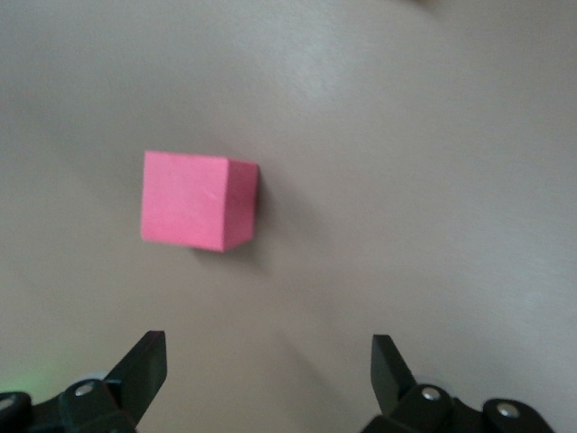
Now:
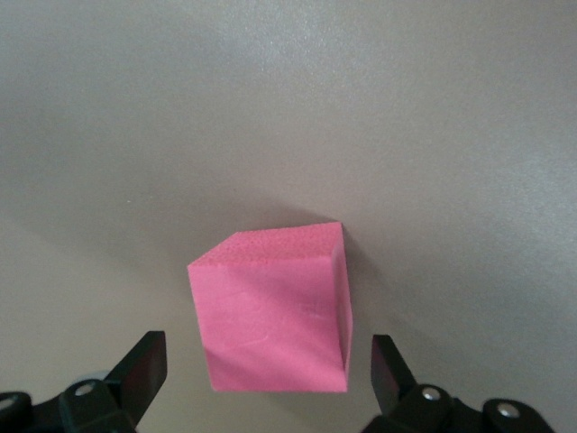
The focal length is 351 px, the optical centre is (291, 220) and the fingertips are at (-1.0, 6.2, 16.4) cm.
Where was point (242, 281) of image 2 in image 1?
[175, 167]
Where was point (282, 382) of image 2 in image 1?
[184, 237]
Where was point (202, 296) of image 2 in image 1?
[150, 173]
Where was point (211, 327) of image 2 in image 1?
[151, 194]
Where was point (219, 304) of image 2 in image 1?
[159, 180]
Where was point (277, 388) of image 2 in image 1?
[181, 241]
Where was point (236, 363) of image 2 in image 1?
[160, 220]
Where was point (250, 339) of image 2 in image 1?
[171, 206]
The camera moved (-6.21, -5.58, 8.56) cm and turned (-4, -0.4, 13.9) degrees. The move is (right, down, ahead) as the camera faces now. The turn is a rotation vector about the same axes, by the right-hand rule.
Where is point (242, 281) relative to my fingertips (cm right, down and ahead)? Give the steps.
Same point in image 1: (175, 167)
Lens distortion: small
Corrected for the turn = (175, 167) rotated by (4, 0.4, -13.9) degrees = (164, 172)
Parallax in y = 172 - 281 = -109 px
Pixels from centre = 172 - 220 = -48 px
Depth = (focal length × move down - pixels from centre × move ahead) / parallax = (351 × (-5.58) - (-48) × 8.56) / (-109) = (-1958.58 - (-410.88)) / (-109) = -1547.7 / (-109) = 14.2 cm
Right of the camera = (x - centre x) × depth / focal length = (242 - 291) × 14.2 / 351 = -2.0 cm
Down from the camera = (y - centre y) × depth / focal length = (281 - 220) × 14.2 / 351 = 2.5 cm
From the fingertips = (right, down, depth) - fingertips = (-2.0, 2.5, 14.2) - (-1.0, 6.2, 16.4) = (-1.0, -3.7, -2.2) cm
Between the fingers? no
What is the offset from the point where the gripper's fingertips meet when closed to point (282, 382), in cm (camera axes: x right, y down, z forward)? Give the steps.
Same point in image 1: (184, 237)
Lens distortion: small
Corrected for the turn = (184, 237) rotated by (4, 0.4, -13.9) degrees = (191, 237)
Parallax in y = 237 - 382 = -145 px
Pixels from centre = 237 - 220 = 17 px
Depth = (focal length × move down - pixels from centre × move ahead) / parallax = (351 × (-5.58) - 17 × 8.56) / (-145) = (-1958.58 - 145.52) / (-145) = -2104.1 / (-145) = 14.5 cm
Right of the camera = (x - centre x) × depth / focal length = (282 - 291) × 14.5 / 351 = -0.4 cm
Down from the camera = (y - centre y) × depth / focal length = (382 - 220) × 14.5 / 351 = 6.7 cm
From the fingertips = (right, down, depth) - fingertips = (-0.4, 6.7, 14.5) - (-1.0, 6.2, 16.4) = (0.6, 0.5, -1.9) cm
Between the fingers? yes
